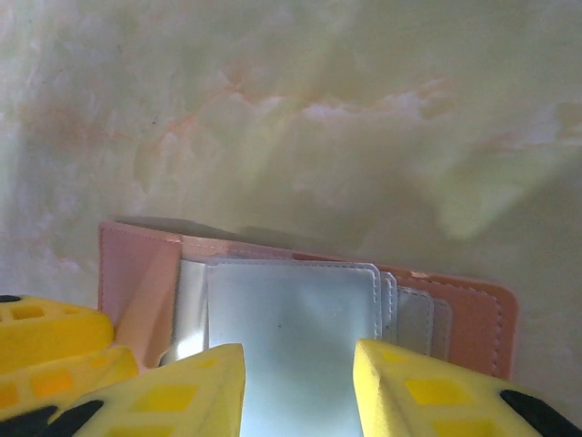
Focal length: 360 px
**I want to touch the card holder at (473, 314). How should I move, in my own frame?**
4 centimeters to the right, 2 centimeters up, 0 centimeters back

